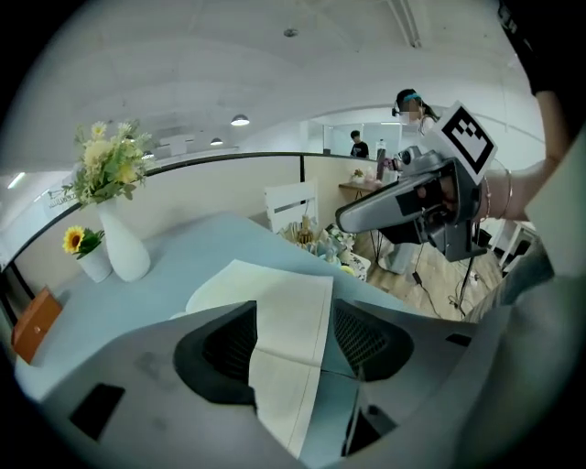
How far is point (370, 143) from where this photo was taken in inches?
137.32

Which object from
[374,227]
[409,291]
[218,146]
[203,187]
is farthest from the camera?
[218,146]

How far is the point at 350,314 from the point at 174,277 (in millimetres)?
350

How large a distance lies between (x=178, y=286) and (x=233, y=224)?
29.2cm

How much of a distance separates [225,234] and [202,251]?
102mm

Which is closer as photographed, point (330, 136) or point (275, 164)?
point (275, 164)

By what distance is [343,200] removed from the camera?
1.42 meters

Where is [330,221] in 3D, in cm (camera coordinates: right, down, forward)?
(34.8, -12.3, 135.4)

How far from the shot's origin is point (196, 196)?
0.52 m

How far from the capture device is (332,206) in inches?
51.21

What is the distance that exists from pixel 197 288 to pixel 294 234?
1.703 feet

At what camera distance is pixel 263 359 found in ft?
0.39

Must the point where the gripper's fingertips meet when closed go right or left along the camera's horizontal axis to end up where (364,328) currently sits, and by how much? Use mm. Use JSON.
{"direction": "right", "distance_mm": 27}

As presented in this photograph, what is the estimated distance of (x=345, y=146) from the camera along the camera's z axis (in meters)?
3.96

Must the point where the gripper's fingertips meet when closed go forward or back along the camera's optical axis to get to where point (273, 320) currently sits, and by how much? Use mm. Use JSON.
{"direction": "forward", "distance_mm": 56}

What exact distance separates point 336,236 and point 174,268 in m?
0.65

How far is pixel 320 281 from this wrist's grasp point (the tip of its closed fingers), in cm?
13.0

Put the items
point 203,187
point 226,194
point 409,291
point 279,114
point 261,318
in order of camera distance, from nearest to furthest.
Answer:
point 261,318 < point 203,187 < point 226,194 < point 409,291 < point 279,114

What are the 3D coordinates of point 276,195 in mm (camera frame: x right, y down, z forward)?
(-95, -180, 636)

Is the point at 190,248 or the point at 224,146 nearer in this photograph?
the point at 190,248

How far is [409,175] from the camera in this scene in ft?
0.45

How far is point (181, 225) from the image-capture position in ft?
1.60

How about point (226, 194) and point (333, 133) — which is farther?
point (333, 133)

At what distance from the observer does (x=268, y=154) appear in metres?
0.72

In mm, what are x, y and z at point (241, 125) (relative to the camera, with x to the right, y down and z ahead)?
(-1736, -3408, 3558)

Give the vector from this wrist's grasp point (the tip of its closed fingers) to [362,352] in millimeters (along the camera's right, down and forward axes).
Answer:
(27, 11, -53)

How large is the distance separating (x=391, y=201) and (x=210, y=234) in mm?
479
